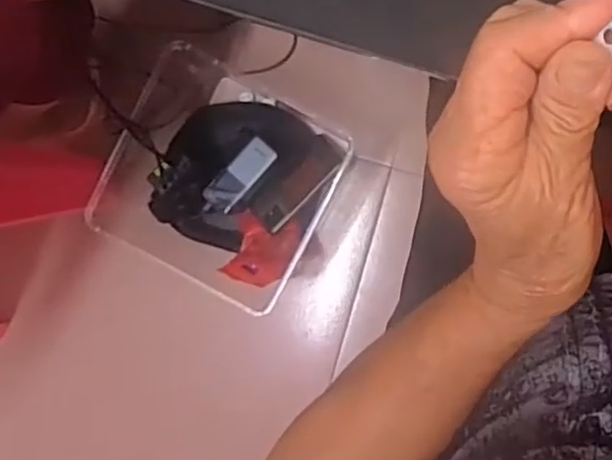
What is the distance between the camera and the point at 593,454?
0.28 meters

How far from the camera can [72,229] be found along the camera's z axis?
1267 millimetres

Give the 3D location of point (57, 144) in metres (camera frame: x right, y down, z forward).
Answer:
(-0.355, -0.135, 1.135)

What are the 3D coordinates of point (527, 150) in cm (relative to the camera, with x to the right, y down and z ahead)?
(7.4, -2.6, 19.7)

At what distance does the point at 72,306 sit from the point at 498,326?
129.2 centimetres

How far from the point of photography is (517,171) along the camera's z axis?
197mm

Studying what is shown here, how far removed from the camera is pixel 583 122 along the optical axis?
0.19 meters

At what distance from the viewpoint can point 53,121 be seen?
110.6 centimetres

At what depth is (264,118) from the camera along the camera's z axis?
1.09 m

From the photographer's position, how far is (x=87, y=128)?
1.17m

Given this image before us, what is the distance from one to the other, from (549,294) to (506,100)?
0.259ft

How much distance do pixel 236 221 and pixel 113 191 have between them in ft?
0.60

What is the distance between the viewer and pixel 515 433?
327 millimetres

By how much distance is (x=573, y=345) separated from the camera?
342 mm

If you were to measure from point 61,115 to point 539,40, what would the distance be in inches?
40.46

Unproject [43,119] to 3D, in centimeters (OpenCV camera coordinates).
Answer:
(-35.7, -16.6, 108.5)
